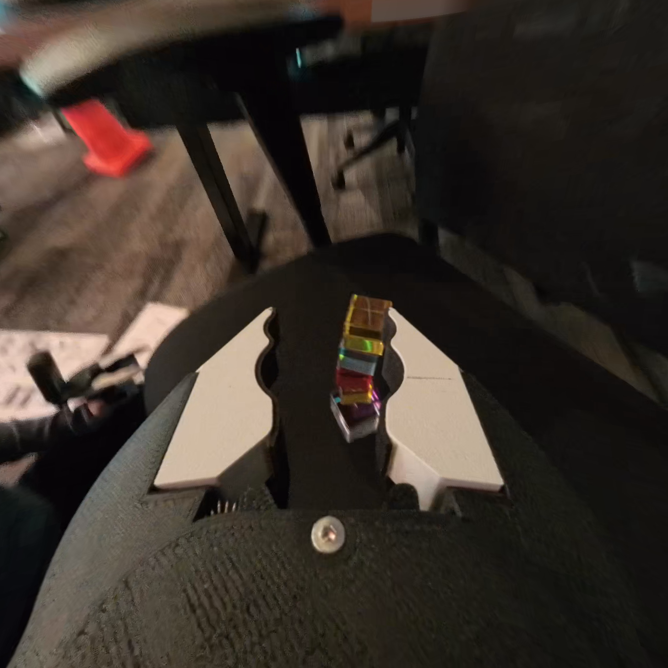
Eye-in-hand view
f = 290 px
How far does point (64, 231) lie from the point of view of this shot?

About 52.3 inches

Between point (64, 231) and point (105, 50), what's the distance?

About 64.0 inches

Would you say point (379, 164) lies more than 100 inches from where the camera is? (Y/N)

N

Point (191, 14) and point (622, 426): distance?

About 19.7 inches

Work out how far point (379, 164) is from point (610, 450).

About 60.1 inches

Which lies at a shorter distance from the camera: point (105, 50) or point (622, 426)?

Point (105, 50)

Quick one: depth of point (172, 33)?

About 7.5 inches

